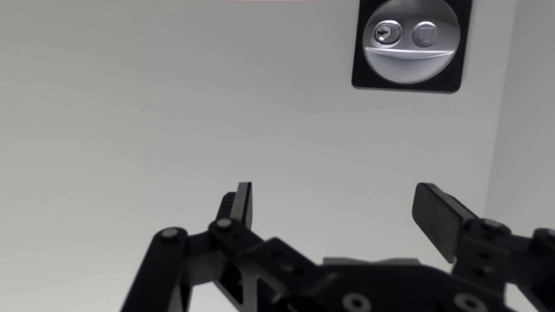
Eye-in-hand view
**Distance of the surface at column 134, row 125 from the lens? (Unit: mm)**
About 318 millimetres from the camera.

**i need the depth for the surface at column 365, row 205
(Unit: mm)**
About 310 millimetres.

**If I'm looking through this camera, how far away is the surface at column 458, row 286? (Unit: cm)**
7.8 centimetres from the camera.

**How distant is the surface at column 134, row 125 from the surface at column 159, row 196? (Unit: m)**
Roughly 0.082 metres.

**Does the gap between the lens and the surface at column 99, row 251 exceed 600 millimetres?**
No.

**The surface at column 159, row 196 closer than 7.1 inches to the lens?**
No.

